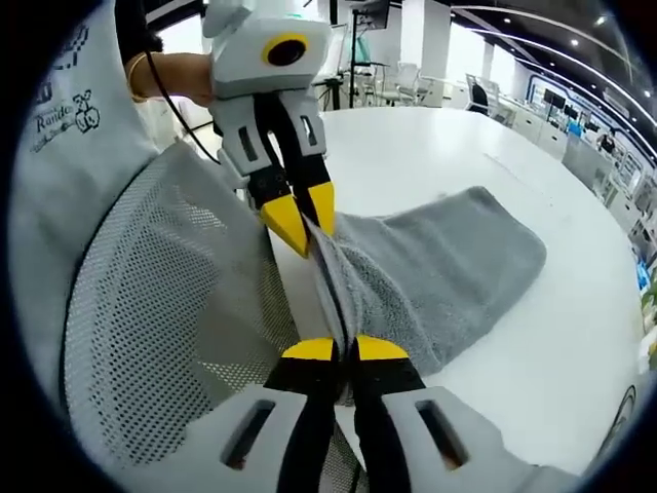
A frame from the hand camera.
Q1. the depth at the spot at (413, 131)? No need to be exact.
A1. Around 0.53 m.

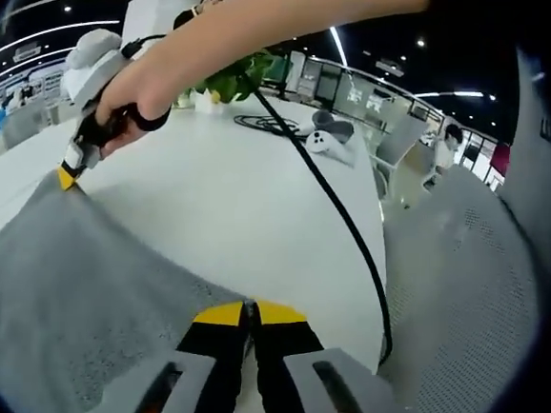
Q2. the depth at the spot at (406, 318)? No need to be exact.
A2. Around 0.16 m.

